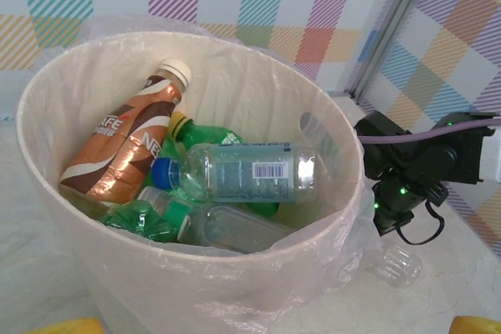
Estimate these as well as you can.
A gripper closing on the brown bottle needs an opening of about five centimetres.
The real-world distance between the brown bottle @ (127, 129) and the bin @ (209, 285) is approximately eighteen centimetres.
